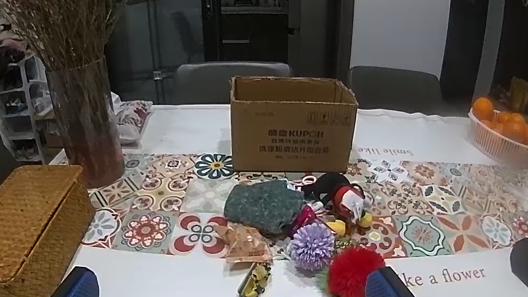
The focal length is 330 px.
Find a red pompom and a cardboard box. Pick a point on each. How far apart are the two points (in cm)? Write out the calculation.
Red pompom: at (351, 267), depth ≈ 36.4 cm
Cardboard box: at (287, 124), depth ≈ 58.0 cm
Gap in the image plane ≈ 20.9 cm
Depth gap = 58.0 - 36.4 = 21.6 cm
Distance = √(gap in the image plane² + depth gap²) = √(20.9² + 21.6²) = 30.1 cm
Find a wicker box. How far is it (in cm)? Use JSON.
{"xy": [8, 260], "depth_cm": 32.9}
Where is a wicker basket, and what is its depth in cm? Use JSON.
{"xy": [504, 150], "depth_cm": 63.6}
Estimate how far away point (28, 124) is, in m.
1.735
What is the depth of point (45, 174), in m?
0.490
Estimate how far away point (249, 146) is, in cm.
61.1
